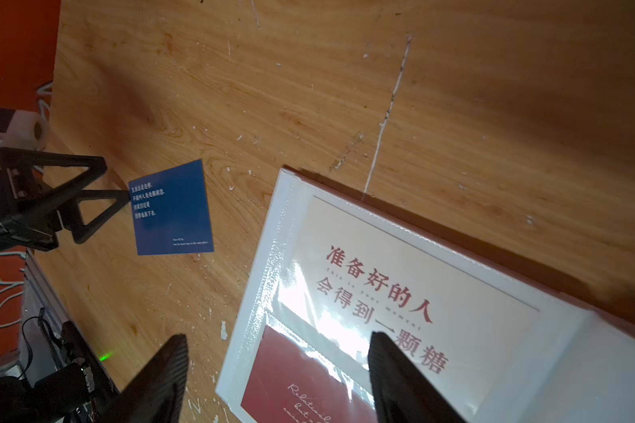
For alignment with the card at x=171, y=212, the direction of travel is left.
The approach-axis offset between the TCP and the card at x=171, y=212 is 220 millimeters.
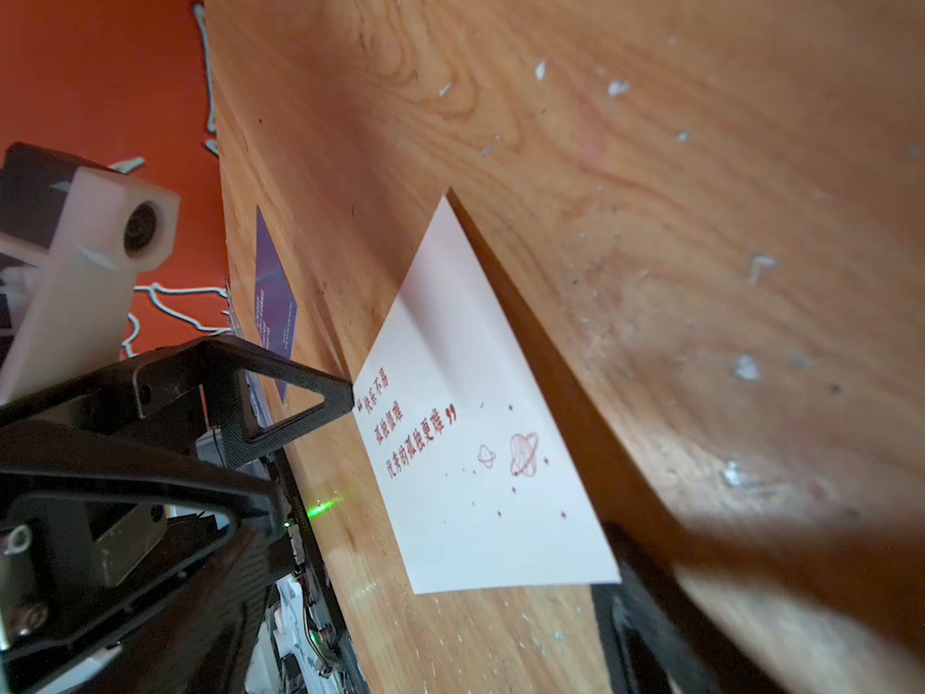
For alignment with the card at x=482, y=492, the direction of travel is right.
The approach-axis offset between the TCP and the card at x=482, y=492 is 35 millimeters.
